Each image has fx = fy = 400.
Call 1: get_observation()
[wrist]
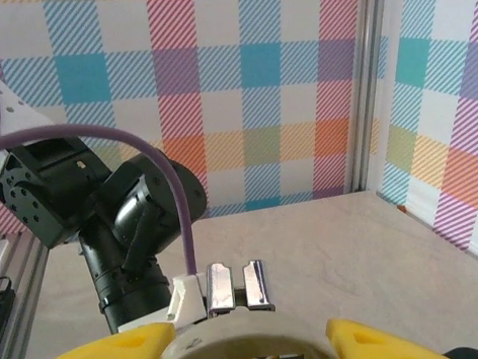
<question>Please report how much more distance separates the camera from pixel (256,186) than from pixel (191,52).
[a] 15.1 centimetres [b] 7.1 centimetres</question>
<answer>a</answer>
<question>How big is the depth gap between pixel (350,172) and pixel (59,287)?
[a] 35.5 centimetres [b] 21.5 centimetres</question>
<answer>a</answer>
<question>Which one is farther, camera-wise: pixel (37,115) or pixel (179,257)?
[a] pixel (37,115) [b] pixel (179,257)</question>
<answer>b</answer>
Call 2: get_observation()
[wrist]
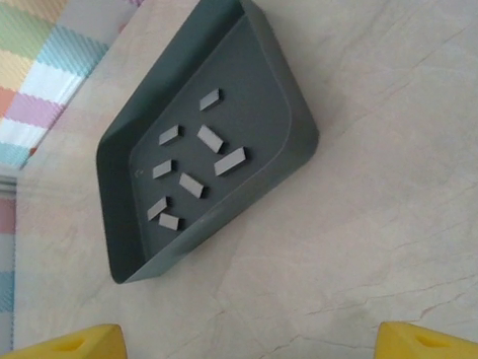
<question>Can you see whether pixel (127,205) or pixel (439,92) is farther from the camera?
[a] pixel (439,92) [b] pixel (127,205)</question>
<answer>b</answer>
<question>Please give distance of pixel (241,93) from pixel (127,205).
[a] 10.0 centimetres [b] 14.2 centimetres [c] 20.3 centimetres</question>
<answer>c</answer>
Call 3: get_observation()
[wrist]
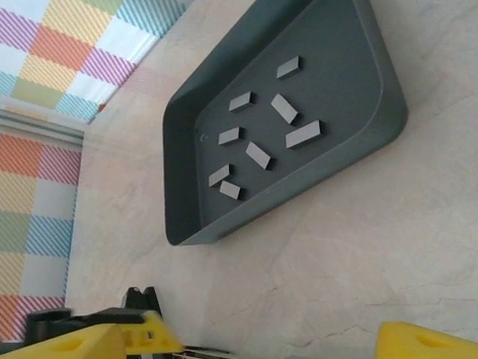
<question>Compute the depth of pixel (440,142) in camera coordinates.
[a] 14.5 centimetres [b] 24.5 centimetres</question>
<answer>b</answer>
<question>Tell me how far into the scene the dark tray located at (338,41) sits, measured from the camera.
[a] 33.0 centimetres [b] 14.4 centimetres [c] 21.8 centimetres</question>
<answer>a</answer>
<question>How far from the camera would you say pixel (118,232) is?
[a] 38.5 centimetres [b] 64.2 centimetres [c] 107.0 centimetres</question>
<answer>b</answer>
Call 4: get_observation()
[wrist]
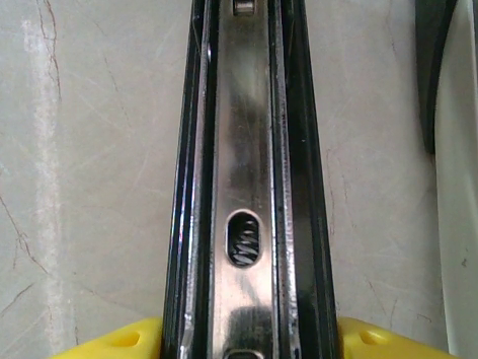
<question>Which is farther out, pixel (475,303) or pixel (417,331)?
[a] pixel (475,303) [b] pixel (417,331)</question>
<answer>b</answer>
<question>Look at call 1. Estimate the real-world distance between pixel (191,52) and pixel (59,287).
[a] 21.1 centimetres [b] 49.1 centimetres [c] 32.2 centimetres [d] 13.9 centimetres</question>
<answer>b</answer>
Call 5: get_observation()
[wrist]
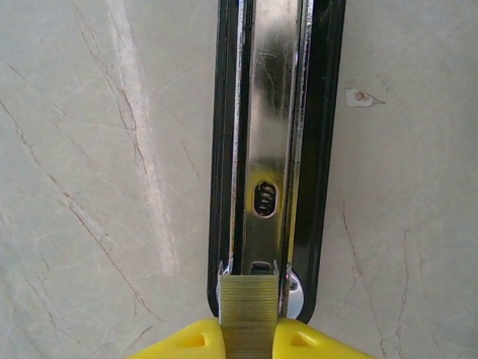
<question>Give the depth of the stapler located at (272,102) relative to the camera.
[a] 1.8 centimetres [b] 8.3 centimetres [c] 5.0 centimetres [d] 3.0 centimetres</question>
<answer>b</answer>
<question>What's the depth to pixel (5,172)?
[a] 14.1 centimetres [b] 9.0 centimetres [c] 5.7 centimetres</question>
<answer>a</answer>
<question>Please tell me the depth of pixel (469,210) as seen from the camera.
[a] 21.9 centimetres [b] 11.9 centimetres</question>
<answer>b</answer>
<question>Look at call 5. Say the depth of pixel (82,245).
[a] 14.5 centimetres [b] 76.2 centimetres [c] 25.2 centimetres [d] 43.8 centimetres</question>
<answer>a</answer>
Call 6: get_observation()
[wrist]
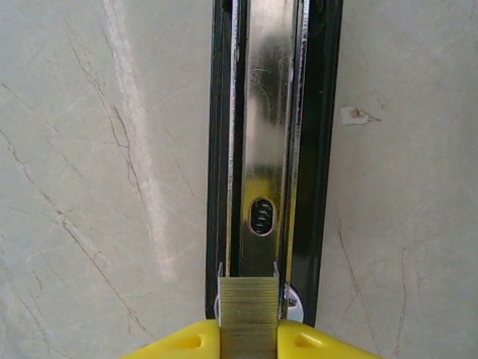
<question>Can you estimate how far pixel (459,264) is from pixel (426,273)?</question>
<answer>1.0 centimetres.</answer>
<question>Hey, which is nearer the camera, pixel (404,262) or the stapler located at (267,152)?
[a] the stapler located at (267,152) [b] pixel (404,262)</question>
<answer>a</answer>
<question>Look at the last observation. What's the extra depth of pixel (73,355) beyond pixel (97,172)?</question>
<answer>2.4 centimetres.</answer>
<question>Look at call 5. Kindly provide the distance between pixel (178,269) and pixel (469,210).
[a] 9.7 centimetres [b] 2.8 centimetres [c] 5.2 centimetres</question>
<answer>a</answer>
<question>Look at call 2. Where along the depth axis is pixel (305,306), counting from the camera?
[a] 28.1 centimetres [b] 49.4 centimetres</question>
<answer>a</answer>
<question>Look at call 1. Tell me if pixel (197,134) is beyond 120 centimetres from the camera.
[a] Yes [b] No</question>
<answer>b</answer>
